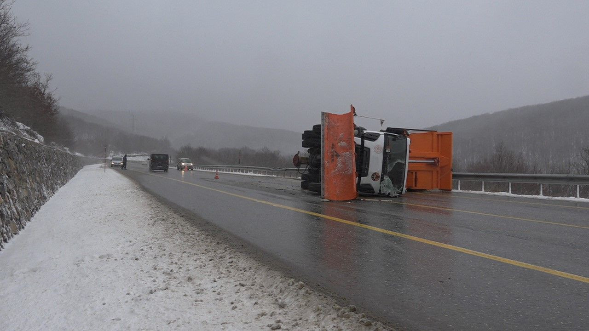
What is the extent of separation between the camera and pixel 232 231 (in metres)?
6.70

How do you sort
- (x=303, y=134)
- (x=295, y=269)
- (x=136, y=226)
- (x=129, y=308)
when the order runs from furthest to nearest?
(x=303, y=134) → (x=136, y=226) → (x=295, y=269) → (x=129, y=308)

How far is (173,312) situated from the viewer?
3.35m

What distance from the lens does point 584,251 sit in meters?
4.84

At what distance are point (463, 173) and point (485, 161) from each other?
3076cm

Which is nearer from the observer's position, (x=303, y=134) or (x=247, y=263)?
(x=247, y=263)

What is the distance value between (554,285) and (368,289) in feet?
6.15

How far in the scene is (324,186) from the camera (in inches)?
451

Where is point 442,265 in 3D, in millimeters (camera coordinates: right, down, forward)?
(1799, 1217, 4328)

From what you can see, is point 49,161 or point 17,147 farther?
point 49,161

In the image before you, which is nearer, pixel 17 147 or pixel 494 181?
pixel 17 147

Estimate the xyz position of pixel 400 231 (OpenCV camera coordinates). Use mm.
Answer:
(1886, 1182, 6328)

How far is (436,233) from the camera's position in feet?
20.2

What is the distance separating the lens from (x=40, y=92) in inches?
1286

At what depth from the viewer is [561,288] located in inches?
138

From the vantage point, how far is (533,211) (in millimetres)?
8984

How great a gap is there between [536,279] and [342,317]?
228 cm

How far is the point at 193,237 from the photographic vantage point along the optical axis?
20.6 ft

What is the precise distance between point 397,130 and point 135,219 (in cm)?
968

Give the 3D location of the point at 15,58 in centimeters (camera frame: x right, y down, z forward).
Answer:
(-1513, -580, 1930)

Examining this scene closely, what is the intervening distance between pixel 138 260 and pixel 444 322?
4.06 meters

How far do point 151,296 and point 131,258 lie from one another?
1634 mm

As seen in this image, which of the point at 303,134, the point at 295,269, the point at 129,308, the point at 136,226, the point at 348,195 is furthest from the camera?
the point at 303,134
